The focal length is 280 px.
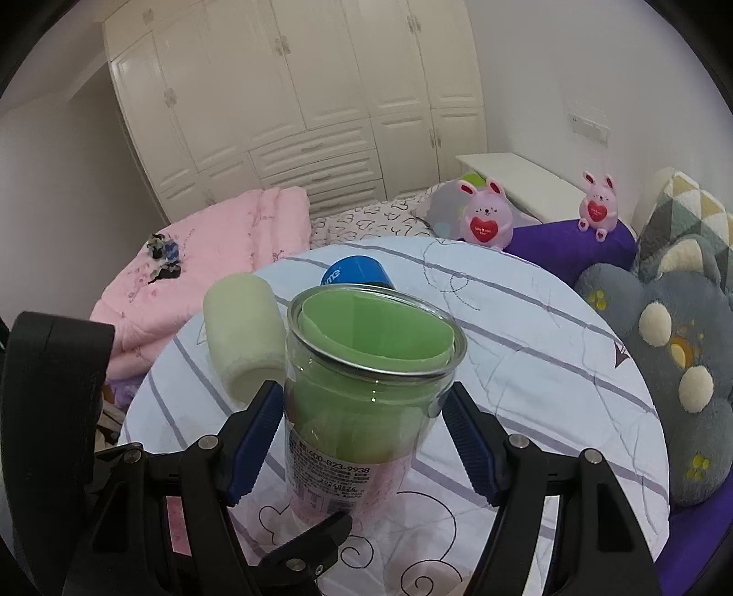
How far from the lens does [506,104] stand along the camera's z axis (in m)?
1.124

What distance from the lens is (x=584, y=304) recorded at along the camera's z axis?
225 mm

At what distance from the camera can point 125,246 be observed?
212.3 centimetres

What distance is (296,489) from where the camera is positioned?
12.0cm

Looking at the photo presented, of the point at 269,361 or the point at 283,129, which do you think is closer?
the point at 269,361

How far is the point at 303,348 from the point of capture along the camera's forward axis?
3.54 inches

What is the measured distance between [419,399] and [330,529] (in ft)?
0.241

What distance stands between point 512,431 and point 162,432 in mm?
315

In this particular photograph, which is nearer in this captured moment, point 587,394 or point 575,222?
point 587,394

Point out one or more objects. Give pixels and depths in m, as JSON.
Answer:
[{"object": "roll", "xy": [243, 339], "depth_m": 0.203}, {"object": "can", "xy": [355, 275], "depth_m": 0.227}, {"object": "cup", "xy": [371, 390], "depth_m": 0.082}, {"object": "table", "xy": [550, 349], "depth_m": 0.201}]

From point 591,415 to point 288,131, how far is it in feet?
6.059

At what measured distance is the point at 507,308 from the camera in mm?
242

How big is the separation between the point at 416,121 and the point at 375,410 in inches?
73.67

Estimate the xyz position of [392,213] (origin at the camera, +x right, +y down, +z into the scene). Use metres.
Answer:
(0.151, -0.487, 1.302)

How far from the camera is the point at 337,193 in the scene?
68.58 inches

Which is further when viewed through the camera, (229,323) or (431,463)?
(229,323)

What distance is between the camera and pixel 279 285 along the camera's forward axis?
1.113ft

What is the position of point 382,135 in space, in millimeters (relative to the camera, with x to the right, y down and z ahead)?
(128, -1112, 1500)
